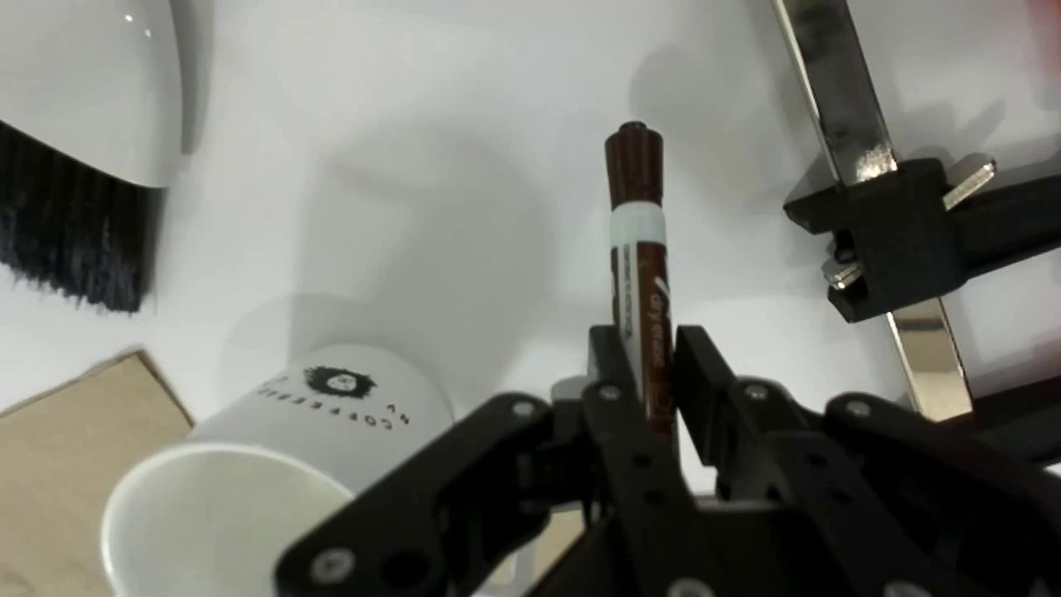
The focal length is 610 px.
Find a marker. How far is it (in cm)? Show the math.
Position in the image: (639, 283)
Opposite edges: (614, 287), (668, 284)
Size in the image = √((668 − 614)² + (287 − 284)²) = 54 px
Physical size ≈ 1.5 cm
Depth = focal length × physical size / size in the image = 610 × 1.5 / 54 = 16.9 cm
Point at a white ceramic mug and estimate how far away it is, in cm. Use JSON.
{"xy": [211, 507], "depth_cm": 21.0}
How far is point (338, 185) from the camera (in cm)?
22.5
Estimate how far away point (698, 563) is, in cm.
7.4
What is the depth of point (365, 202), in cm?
22.6
